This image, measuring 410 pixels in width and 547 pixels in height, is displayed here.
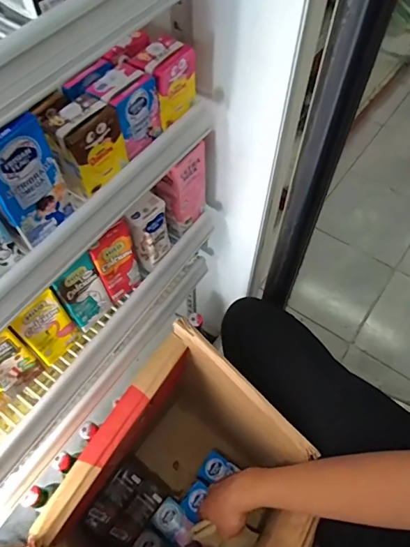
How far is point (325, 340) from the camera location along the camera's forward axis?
3.885 ft

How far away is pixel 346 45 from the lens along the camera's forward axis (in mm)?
326

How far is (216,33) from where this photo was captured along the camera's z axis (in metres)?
0.41

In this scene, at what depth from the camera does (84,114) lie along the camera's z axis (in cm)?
34.2

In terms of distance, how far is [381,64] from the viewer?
1.75 meters

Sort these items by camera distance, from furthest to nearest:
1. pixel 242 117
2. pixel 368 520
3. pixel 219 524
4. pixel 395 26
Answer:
pixel 395 26, pixel 219 524, pixel 242 117, pixel 368 520

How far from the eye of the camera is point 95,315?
514 mm

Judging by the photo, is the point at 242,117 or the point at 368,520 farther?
the point at 242,117

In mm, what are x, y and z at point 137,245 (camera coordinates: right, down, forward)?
(-82, -33, 512)

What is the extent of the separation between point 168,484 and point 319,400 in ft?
1.41

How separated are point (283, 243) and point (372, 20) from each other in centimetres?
27.5

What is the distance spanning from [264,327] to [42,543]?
369 millimetres

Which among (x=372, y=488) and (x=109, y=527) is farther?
(x=109, y=527)

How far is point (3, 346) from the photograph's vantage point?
409mm

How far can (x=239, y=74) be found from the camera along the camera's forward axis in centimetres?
42.9

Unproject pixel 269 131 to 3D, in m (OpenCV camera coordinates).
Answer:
(0.071, -0.156, 0.464)

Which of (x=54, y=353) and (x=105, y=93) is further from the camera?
(x=54, y=353)

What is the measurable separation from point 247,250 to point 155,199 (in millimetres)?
211

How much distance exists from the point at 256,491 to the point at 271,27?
0.49 metres

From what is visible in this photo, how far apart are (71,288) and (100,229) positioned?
2.92 inches

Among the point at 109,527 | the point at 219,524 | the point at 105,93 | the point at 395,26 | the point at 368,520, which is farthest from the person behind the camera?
the point at 395,26

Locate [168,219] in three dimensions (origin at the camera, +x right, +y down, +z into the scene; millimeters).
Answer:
(-49, -72, 561)

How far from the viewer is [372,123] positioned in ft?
5.83
